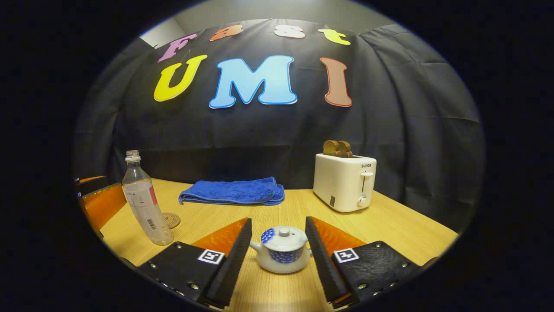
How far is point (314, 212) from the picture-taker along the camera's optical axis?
350 mm

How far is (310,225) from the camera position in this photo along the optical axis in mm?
119

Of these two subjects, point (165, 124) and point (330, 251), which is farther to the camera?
point (165, 124)

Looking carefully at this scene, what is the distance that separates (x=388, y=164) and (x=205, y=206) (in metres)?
0.758

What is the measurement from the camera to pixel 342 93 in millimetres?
517

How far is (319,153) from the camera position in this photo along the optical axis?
21.30 inches

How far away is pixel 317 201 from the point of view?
431mm

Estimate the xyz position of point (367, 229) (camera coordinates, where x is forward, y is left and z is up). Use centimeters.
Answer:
(22.9, -20.7, -18.4)

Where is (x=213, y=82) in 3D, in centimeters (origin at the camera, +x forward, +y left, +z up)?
(46.6, 27.9, 37.8)

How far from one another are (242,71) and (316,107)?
0.366 metres

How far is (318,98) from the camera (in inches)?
20.08

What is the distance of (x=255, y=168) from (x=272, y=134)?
0.163 m

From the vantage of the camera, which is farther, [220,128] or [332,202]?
[220,128]

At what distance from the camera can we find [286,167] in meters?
0.541

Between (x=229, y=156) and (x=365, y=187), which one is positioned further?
(x=229, y=156)

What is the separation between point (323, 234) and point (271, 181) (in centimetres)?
43.4

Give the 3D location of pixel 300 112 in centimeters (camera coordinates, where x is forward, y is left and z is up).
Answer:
(51.1, -9.0, 20.9)

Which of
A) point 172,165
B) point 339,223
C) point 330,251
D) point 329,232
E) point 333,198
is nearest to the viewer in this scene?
point 330,251

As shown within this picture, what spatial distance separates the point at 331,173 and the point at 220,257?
35.9 cm

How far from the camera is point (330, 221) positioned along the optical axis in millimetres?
296

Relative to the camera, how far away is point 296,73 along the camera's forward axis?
1.602 ft

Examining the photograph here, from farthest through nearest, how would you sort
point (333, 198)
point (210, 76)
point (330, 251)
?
1. point (210, 76)
2. point (333, 198)
3. point (330, 251)

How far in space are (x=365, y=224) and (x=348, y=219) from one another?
5.2cm
